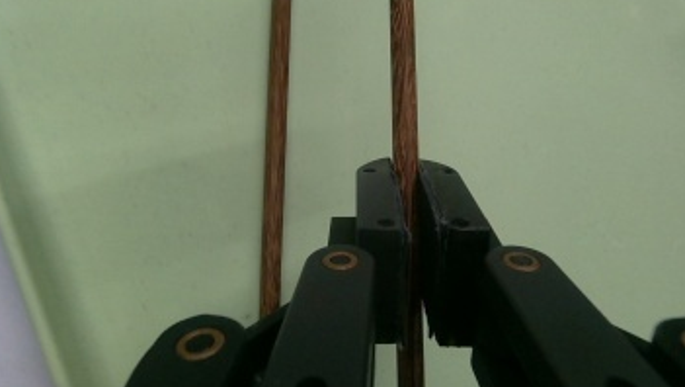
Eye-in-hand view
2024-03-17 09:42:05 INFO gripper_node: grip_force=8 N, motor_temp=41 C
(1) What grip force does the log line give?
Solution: The log line gives a grip force of 8 N.
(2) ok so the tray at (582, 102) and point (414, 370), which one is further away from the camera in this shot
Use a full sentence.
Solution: Given the tray at (582, 102) and point (414, 370), the farther one from the lens is the tray at (582, 102).
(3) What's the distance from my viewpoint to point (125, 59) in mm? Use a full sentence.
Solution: The distance between the lens and point (125, 59) is 135 millimetres.
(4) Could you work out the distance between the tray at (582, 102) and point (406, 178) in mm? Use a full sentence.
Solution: The actual distance between the tray at (582, 102) and point (406, 178) is close to 152 millimetres.
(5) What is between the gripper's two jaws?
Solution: A thin brown wooden stick
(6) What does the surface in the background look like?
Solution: It is a smooth, plain, pale green surface.
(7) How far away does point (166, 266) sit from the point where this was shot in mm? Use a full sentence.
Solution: The estimated depth of point (166, 266) from the camera is 123 millimetres.
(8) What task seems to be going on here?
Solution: The gripper seems to be picking up or putting down a chopstick.
